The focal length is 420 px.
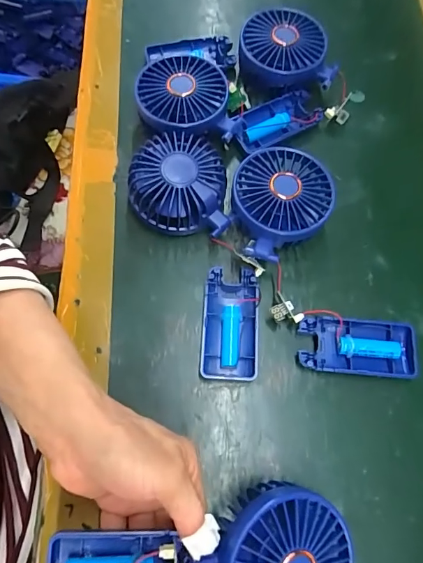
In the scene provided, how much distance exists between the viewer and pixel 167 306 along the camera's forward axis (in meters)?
0.354

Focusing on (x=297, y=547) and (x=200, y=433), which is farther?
(x=200, y=433)

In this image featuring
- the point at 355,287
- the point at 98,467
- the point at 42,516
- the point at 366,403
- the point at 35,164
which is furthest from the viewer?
the point at 35,164

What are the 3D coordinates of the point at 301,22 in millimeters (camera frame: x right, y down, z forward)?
(93, -267, 429)

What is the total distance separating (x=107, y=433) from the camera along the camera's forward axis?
0.739 ft

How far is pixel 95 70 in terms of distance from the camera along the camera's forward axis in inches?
17.37

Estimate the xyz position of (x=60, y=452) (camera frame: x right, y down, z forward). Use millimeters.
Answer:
(-84, 95, 231)

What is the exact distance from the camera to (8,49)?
1.070 meters

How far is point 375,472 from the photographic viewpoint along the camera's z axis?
0.315m

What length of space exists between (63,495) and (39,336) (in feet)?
0.424

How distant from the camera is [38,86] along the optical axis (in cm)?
62.6

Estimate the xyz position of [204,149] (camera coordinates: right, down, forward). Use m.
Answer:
(-0.006, -0.117, 0.367)

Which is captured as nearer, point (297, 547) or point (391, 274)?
point (297, 547)

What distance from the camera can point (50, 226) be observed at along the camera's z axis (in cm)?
62.9

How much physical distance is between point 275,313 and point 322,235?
0.314ft

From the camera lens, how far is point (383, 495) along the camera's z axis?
1.017 feet

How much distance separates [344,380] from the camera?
34.0 centimetres

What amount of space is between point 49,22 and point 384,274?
3.863 feet

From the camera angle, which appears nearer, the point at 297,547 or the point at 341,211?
the point at 297,547

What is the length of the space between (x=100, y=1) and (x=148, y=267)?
346mm

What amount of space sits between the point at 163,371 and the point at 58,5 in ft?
4.134

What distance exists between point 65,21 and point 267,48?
953 mm

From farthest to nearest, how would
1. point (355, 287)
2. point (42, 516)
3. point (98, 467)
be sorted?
1. point (355, 287)
2. point (42, 516)
3. point (98, 467)
